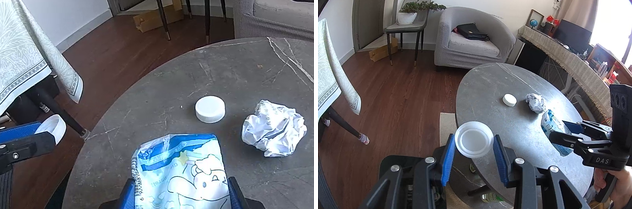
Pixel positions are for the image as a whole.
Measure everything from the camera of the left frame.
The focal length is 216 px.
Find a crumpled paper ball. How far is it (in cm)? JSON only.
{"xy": [274, 131], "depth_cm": 16.3}
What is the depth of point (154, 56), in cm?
132.6
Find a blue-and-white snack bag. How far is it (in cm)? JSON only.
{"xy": [185, 198], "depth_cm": 10.9}
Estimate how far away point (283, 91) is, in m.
0.23
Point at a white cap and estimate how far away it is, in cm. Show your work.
Location: (210, 109)
Edge pixels: (194, 109), (225, 109)
Span in pixels = 225 - 194 = 31 px
True span ≈ 3.1 cm
Depth = focal length × true span / span in pixels = 216 × 3.1 / 31 = 21.6 cm
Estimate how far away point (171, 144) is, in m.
0.13
